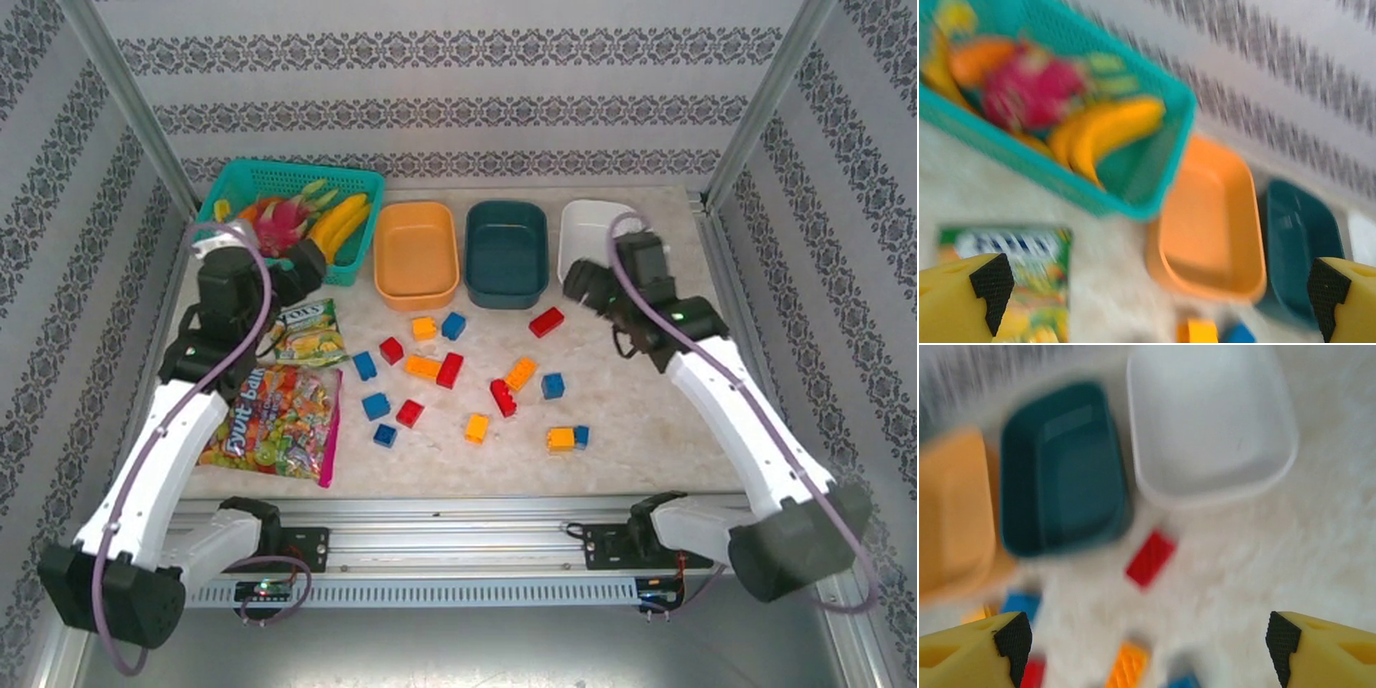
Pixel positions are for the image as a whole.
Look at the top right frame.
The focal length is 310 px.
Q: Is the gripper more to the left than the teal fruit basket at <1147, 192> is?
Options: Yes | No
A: No
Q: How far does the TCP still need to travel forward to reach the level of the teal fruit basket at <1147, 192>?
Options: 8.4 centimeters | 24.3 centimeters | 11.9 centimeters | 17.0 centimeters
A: 24.3 centimeters
